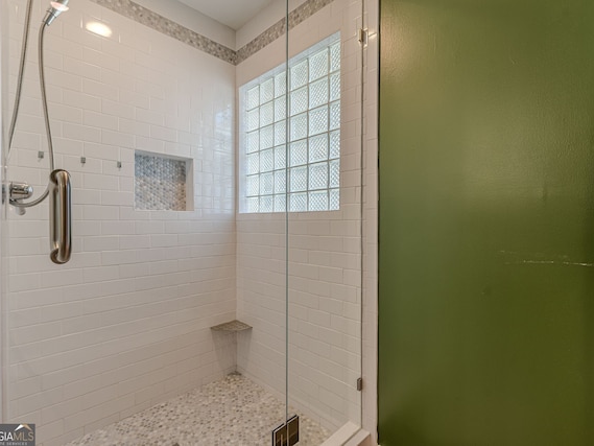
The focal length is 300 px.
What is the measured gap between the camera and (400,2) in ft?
4.16

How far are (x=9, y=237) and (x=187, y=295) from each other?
947 millimetres

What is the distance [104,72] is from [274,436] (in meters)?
2.07

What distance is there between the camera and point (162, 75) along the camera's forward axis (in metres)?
1.87

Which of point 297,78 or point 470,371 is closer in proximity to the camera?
point 470,371

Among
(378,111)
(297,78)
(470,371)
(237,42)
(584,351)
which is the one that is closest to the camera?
(584,351)

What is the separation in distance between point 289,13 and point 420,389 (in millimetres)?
2131

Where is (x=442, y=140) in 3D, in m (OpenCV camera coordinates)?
(0.57, -0.32, 1.16)

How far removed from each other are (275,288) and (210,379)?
0.80m

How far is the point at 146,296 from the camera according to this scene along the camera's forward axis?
183 centimetres

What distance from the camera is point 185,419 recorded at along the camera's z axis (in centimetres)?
171

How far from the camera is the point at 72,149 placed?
1540mm

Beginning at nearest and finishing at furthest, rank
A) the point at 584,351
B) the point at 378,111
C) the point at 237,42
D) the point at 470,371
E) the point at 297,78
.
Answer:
the point at 584,351
the point at 470,371
the point at 378,111
the point at 297,78
the point at 237,42

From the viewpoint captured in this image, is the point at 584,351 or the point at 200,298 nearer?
the point at 584,351

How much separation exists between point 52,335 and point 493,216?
2.05 meters

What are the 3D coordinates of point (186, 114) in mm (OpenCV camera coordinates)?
(-729, -718, 1975)

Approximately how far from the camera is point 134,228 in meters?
1.77

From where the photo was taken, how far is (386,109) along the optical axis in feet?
4.36

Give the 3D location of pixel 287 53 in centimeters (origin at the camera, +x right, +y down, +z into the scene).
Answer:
(-5, -102, 180)

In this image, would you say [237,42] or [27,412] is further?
[237,42]

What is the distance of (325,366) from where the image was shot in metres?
1.62

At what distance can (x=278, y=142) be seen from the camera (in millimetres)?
2042

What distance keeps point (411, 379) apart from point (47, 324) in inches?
68.7
